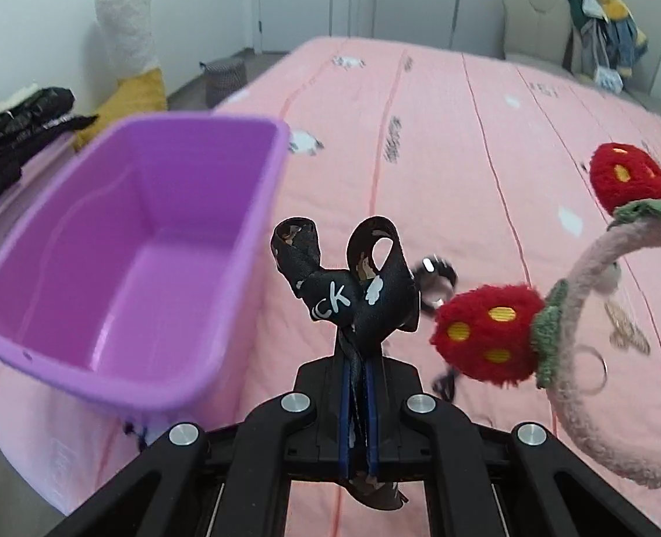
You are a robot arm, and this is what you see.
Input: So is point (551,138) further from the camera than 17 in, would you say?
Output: Yes.
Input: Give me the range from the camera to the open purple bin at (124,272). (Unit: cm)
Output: 44.5
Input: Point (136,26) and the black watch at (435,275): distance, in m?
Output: 1.593
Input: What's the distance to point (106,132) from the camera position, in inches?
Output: 14.6
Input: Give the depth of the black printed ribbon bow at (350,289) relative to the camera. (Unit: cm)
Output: 12.4
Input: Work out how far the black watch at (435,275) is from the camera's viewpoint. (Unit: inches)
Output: 18.0
